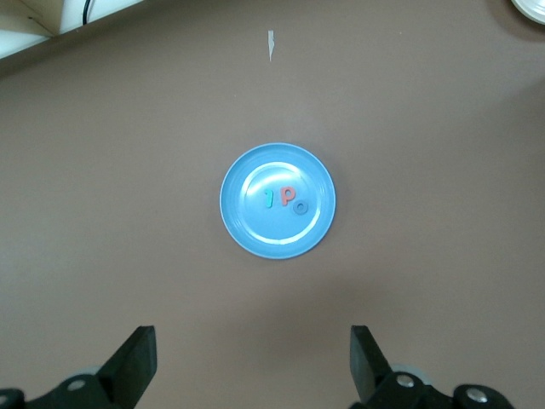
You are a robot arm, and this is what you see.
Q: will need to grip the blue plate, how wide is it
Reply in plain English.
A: roughly 0.196 m
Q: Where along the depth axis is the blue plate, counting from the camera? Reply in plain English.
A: Approximately 0.580 m.
